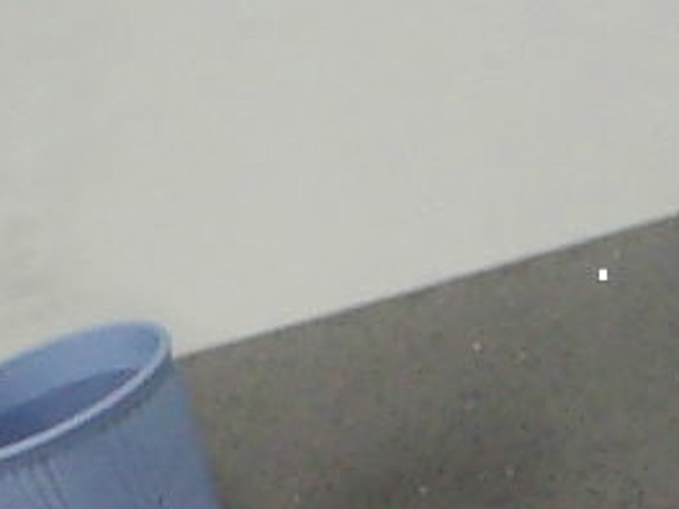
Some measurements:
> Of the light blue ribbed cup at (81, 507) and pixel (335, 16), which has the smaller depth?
light blue ribbed cup at (81, 507)
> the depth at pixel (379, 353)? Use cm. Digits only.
57.5
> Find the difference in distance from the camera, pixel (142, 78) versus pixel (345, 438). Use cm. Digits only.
11.1
